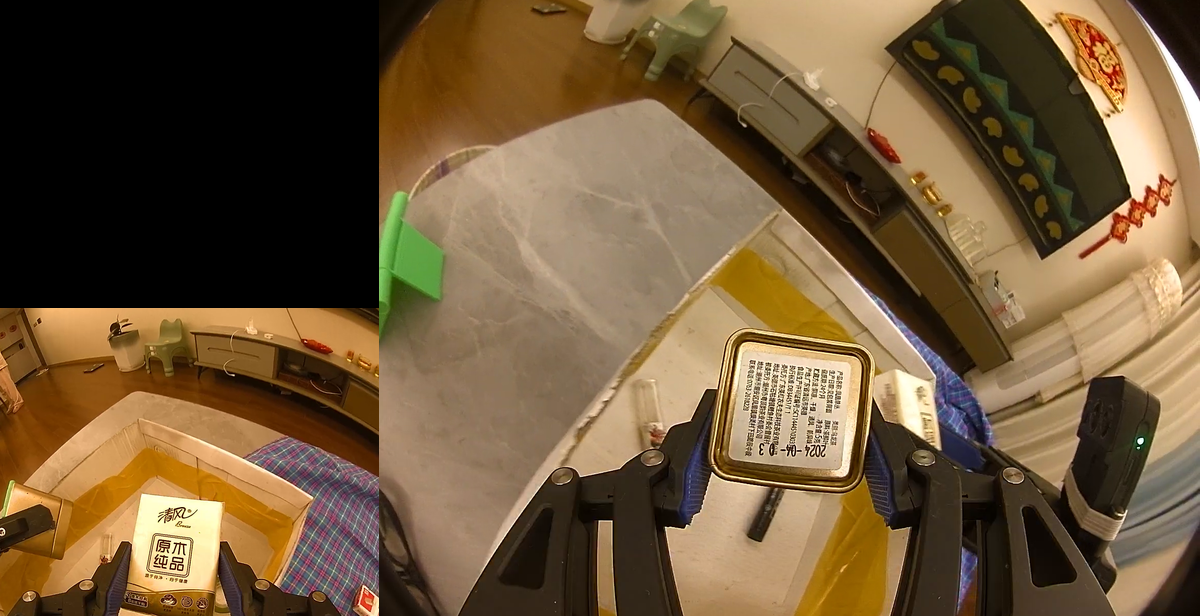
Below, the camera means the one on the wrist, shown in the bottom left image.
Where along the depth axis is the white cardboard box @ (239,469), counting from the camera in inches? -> ~7.4 in
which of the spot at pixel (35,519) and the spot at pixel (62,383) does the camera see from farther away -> the spot at pixel (62,383)
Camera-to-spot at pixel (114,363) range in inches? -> ~91.9 in
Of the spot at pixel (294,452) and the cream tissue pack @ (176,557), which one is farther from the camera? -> the spot at pixel (294,452)
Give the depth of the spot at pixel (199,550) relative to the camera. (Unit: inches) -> ~3.9 in
